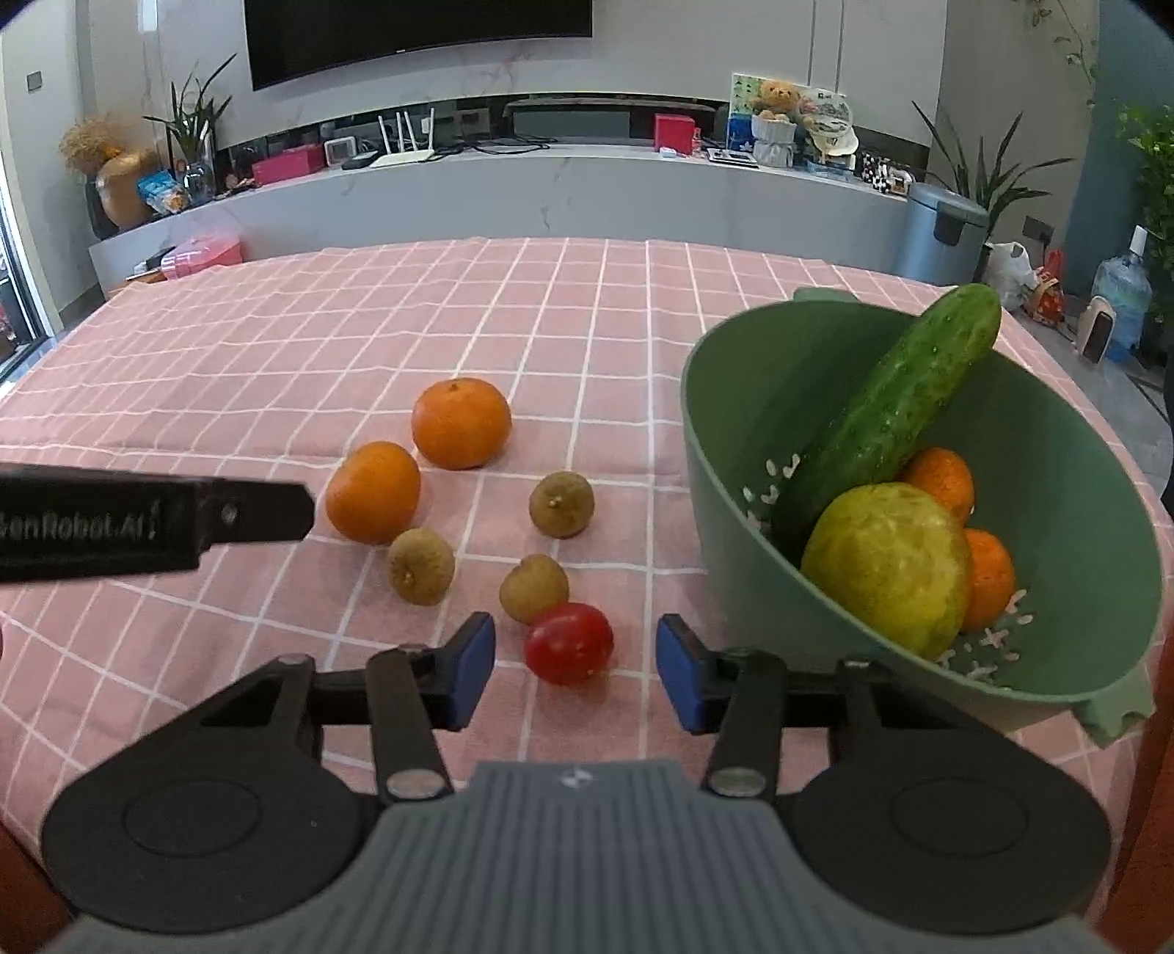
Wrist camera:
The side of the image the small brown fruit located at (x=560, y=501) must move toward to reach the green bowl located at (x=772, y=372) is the right.
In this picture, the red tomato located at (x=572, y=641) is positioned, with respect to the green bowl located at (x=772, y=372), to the left.
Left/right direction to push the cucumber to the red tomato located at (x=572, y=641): left.
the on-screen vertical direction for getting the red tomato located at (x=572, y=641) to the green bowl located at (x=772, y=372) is up
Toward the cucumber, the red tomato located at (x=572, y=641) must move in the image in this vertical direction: up.
